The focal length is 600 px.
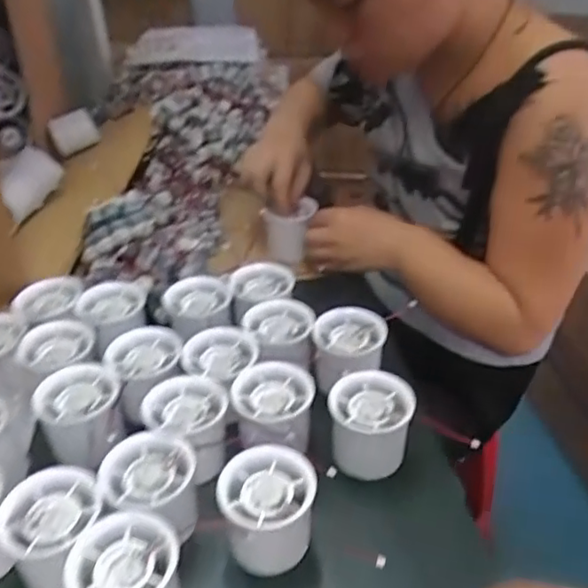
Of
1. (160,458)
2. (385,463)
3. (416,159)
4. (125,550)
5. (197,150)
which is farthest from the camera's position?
(197,150)

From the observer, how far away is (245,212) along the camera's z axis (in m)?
0.785

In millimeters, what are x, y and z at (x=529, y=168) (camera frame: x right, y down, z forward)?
(197, -105, 504)

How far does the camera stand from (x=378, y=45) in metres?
0.724

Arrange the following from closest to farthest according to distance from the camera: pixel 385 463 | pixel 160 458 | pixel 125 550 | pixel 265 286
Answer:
1. pixel 125 550
2. pixel 160 458
3. pixel 385 463
4. pixel 265 286

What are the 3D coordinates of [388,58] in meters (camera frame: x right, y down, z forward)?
(0.118, -0.295, 0.755)

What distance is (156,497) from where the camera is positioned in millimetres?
358

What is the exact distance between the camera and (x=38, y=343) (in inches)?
18.58

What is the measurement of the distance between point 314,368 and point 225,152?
436mm

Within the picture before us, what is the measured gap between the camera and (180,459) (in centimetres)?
37.9

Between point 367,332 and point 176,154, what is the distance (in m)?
0.450

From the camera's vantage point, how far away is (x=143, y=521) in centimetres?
33.8

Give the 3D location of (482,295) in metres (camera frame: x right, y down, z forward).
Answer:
(0.175, 0.002, 0.558)

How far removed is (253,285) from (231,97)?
1.612ft

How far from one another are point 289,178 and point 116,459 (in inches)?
14.37

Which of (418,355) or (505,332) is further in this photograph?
(418,355)

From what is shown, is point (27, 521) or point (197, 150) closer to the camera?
point (27, 521)

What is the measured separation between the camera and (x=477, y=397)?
75.8 cm

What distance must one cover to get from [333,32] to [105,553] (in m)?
0.646

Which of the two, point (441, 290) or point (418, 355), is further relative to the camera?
point (418, 355)

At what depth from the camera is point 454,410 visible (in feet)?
2.560

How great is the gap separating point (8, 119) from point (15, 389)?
1.400 feet

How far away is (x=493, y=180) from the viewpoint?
0.547 meters
